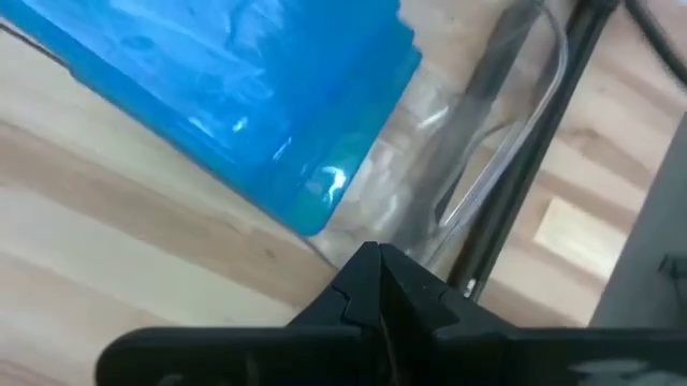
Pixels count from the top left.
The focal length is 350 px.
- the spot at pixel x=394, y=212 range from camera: 27 cm
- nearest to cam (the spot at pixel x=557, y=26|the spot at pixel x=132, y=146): the spot at pixel x=132, y=146
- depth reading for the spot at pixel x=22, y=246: 23 cm
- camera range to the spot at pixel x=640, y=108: 30 cm
